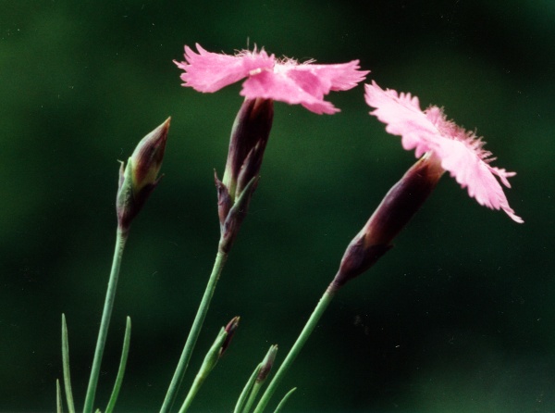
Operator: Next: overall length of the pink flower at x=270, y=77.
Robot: 2.3cm
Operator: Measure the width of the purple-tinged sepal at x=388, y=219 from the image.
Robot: 0.4cm
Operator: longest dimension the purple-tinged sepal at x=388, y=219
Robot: 2.1cm
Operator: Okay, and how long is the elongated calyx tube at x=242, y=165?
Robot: 2.0cm
